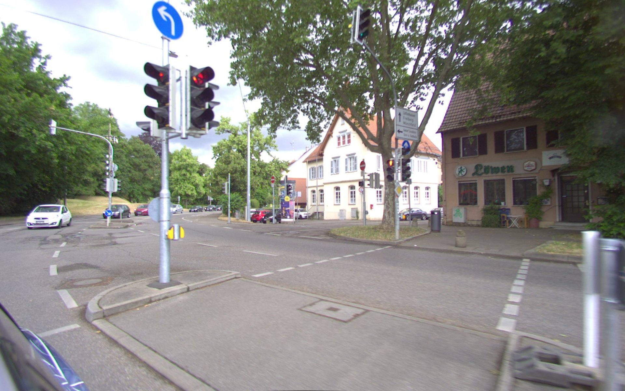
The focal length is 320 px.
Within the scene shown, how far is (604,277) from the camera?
706 cm

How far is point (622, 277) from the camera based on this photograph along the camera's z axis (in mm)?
7109

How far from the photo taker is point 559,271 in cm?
775

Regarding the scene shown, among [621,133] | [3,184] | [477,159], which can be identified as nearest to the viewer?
[621,133]

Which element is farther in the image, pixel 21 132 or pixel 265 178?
pixel 265 178

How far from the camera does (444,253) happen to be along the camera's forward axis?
1062 cm

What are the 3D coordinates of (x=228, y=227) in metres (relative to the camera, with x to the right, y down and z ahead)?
(-6.34, 2.56, 26.12)

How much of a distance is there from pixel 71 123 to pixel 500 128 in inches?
1347

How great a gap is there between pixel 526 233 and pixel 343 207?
76.7 feet

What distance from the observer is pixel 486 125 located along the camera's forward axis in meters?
20.4

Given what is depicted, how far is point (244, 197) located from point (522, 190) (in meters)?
24.9

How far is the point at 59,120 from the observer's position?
29.2m

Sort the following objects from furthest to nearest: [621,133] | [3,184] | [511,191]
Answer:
[3,184], [511,191], [621,133]

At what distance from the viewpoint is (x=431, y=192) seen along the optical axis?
1656 inches

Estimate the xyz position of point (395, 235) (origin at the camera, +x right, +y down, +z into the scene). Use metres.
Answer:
(4.14, 1.87, 15.40)

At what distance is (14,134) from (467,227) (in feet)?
112

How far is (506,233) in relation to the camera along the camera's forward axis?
1657 centimetres

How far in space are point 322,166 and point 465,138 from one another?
26.2 m

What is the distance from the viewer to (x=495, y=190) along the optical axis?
20.5 meters

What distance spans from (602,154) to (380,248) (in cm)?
1038

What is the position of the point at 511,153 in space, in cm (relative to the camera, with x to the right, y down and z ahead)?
(1230, -238, 1959)

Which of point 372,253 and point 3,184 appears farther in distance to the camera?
point 3,184

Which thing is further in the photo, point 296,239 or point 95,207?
point 95,207
